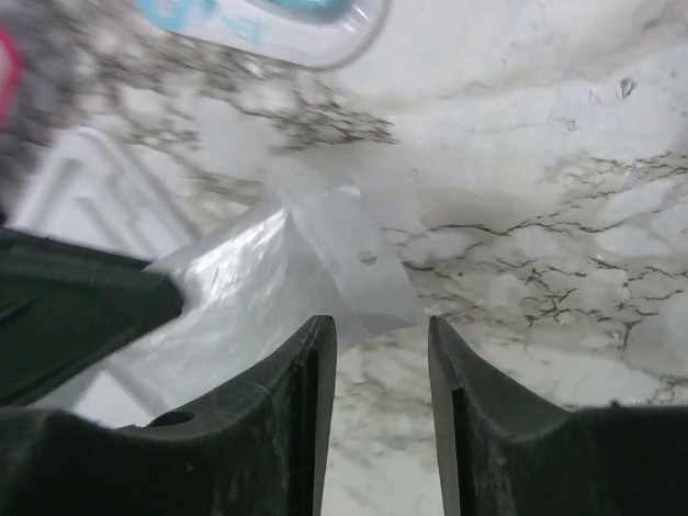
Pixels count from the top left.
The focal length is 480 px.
What's the camera depth reading for the lid at (96, 203)?
Answer: roughly 11.6 inches
How far should the hand move laterally to line up with the lid at (96, 203)?
Answer: left by 7.2 inches
